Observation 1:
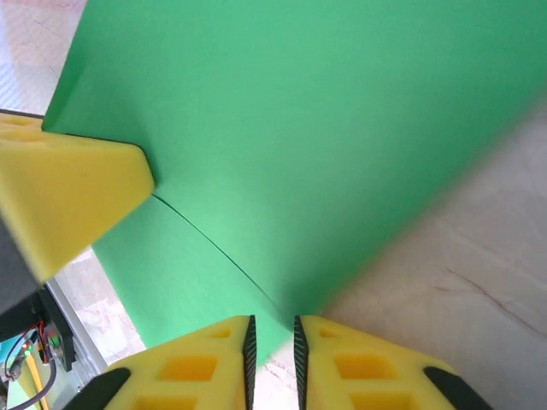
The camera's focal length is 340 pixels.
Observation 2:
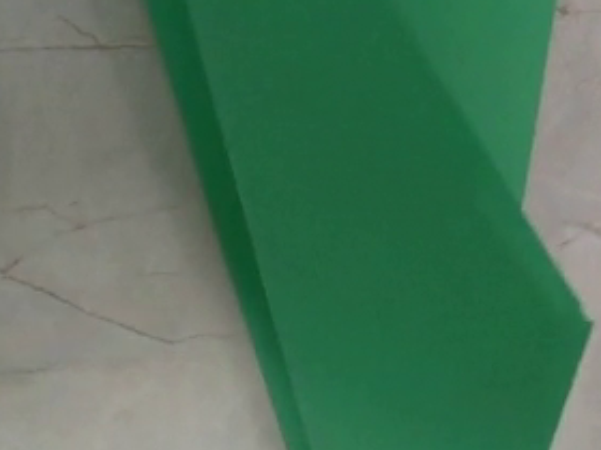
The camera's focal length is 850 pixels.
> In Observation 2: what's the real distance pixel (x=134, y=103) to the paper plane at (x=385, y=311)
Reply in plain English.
The distance is about 6.2 cm.
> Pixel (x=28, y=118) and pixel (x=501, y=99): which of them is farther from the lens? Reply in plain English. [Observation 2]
Pixel (x=501, y=99) is more distant.
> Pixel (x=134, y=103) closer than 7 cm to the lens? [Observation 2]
no
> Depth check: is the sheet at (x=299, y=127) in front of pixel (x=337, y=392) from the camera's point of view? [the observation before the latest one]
no
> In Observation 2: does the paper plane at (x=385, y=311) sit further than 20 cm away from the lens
no
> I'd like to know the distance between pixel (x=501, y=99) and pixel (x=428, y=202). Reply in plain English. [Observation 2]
I'd say 2.7 cm.
